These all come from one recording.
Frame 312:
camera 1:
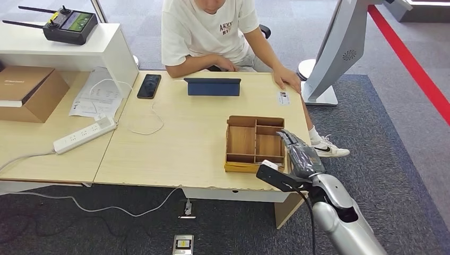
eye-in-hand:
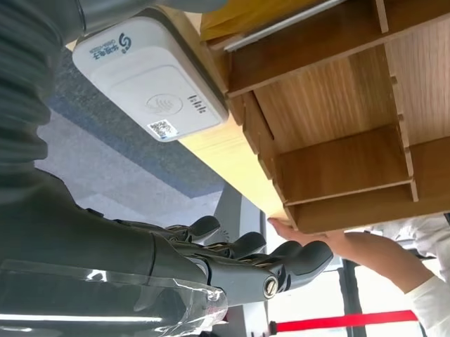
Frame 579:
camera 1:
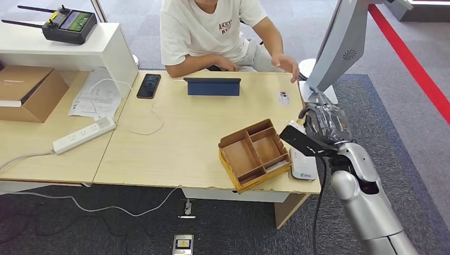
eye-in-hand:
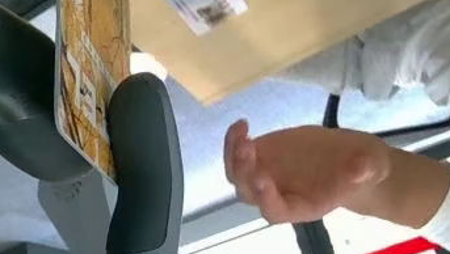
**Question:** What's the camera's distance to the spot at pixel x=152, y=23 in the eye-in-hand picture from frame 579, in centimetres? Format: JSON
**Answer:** {"answer_cm": 51.7}

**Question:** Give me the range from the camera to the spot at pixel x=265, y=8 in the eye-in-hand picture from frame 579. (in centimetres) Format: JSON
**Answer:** {"answer_cm": 55.3}

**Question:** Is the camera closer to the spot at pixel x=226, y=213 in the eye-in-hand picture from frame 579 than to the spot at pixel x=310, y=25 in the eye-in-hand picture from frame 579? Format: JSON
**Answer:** {"answer": false}

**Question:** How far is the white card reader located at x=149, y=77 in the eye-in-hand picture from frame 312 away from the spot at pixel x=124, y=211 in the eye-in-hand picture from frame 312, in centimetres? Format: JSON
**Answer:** {"answer_cm": 209.0}

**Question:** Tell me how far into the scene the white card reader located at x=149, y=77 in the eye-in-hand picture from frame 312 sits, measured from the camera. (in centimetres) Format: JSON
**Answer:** {"answer_cm": 25.6}

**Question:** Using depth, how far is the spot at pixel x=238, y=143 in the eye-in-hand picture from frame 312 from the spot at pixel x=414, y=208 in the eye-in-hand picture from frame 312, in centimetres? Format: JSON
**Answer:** {"answer_cm": 21.6}

